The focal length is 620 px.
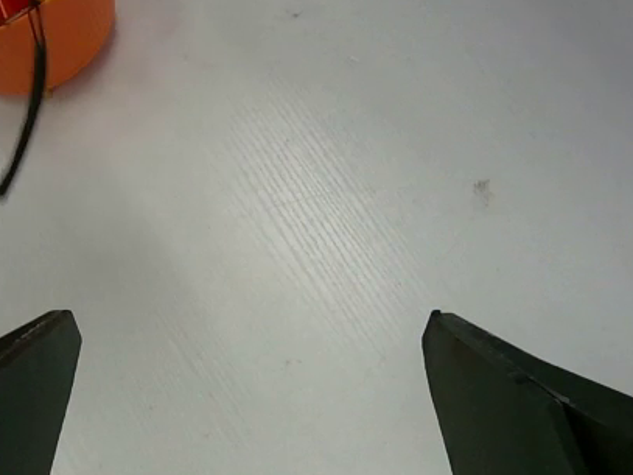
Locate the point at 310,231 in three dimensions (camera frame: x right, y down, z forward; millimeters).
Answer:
(-5, -4, 419)

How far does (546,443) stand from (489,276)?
0.34m

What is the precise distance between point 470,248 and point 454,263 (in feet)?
0.05

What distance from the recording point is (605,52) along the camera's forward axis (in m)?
0.47

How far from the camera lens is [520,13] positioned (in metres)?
0.48

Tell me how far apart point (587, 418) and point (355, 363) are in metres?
0.32

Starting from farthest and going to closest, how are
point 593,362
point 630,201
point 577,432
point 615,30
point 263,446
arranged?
point 615,30 > point 630,201 > point 593,362 > point 263,446 > point 577,432

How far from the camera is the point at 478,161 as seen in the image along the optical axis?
1.439 ft

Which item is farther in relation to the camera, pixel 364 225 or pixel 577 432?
pixel 364 225

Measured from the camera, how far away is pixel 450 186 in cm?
43.2

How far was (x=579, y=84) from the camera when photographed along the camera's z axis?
0.46 metres

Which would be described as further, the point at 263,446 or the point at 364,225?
the point at 364,225

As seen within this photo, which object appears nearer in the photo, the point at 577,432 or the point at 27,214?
the point at 577,432

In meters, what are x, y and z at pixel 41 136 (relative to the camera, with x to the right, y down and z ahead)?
(-0.203, -0.075, 0.432)

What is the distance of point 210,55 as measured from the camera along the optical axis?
456 mm

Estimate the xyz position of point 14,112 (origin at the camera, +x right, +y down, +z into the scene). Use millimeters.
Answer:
(-226, -94, 437)

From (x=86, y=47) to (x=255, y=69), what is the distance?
0.12 m

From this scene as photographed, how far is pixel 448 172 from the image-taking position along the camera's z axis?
43.5 cm

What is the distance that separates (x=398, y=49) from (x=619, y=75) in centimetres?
15.7

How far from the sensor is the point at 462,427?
0.12 metres

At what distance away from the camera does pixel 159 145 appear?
0.43m

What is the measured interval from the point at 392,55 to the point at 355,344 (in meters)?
0.21

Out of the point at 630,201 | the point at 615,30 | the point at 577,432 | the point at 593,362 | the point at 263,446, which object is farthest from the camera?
the point at 615,30
